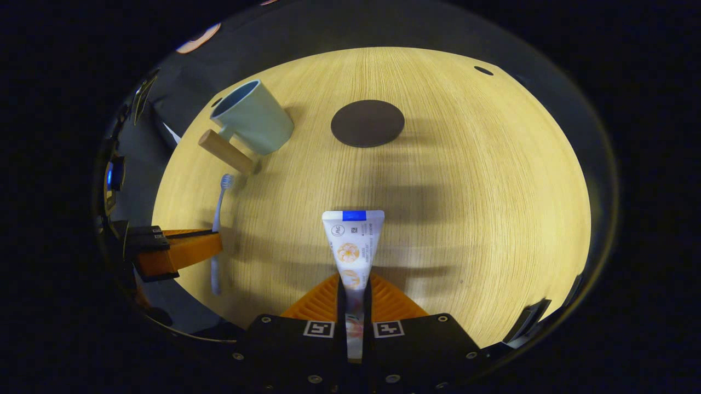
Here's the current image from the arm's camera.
camera to the spot at pixel (239, 230) distance pls
(in cm) -> 17.0 cm
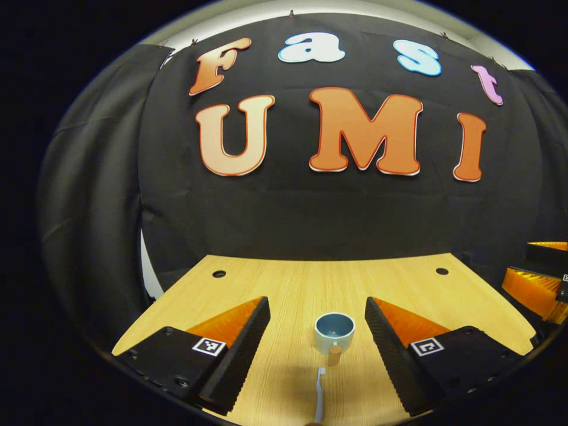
camera to the wooden table at (294, 283) distance pls
(in cm) -> 55.2 cm
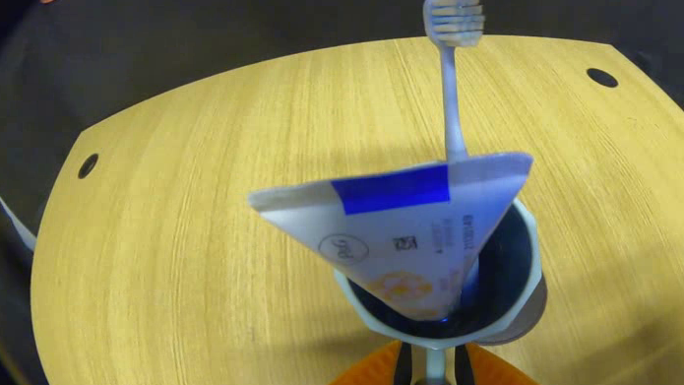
camera to the wooden tabletop at (196, 242) distance pls
(in cm) -> 32.4 cm
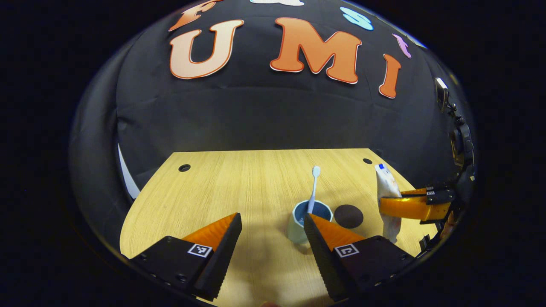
camera to the spot at pixel (217, 96) distance pls
(in cm) -> 42.0 cm
